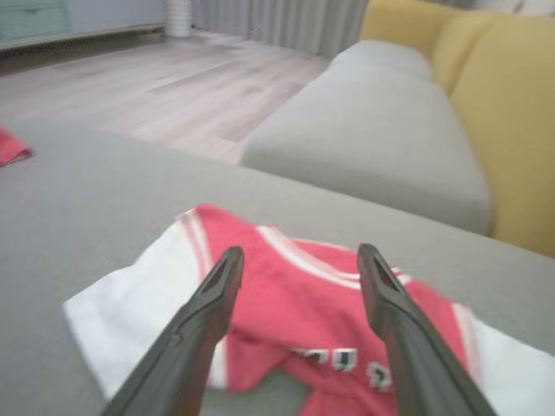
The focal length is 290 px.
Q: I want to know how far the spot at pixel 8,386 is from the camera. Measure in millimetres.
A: 186 millimetres
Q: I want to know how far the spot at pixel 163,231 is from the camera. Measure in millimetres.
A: 308 millimetres
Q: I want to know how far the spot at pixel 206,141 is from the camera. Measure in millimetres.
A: 1351 millimetres
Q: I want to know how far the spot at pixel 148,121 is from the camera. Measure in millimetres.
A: 1455 millimetres
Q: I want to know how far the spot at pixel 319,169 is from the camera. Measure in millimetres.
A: 601 millimetres
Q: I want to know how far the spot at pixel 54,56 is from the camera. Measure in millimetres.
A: 2145 millimetres
